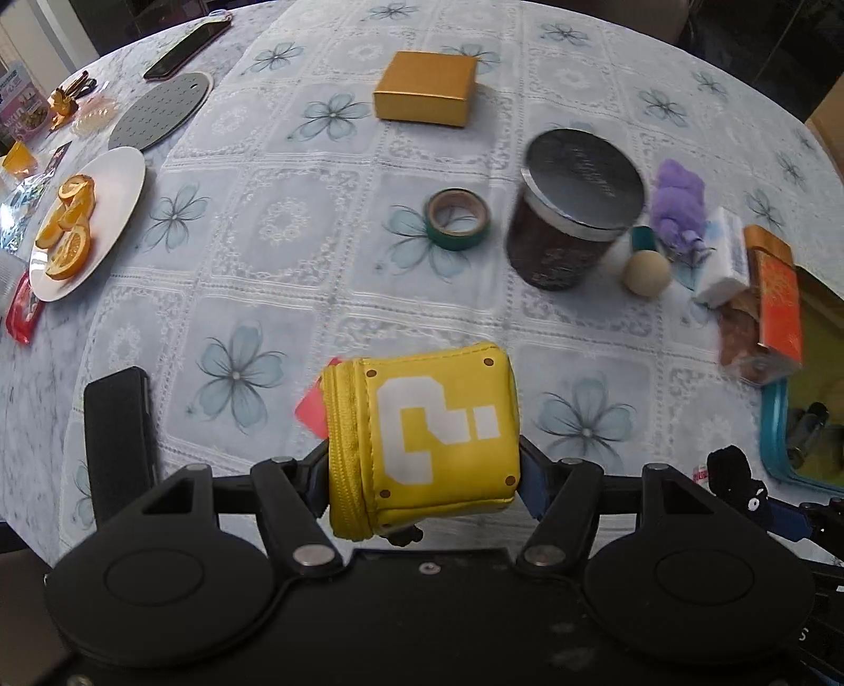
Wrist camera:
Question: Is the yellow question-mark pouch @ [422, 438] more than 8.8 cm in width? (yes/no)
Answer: no

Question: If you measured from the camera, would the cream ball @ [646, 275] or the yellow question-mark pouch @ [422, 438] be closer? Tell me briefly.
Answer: The yellow question-mark pouch, by the look of it.

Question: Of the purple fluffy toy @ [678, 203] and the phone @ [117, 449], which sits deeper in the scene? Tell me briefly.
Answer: The purple fluffy toy, by depth.

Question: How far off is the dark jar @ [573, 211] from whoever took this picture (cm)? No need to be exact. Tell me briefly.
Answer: It's about 20 cm away.

